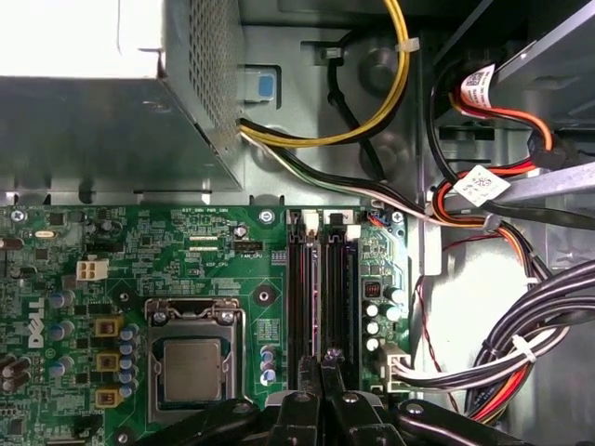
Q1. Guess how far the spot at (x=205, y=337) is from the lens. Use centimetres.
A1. 19.5

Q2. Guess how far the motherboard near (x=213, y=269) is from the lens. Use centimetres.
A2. 20.1

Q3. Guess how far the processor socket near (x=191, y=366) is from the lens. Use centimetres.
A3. 19.3

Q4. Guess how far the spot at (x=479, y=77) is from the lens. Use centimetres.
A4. 15.1

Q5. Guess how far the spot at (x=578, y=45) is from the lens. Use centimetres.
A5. 12.3

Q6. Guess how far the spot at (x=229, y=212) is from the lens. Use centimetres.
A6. 20.3

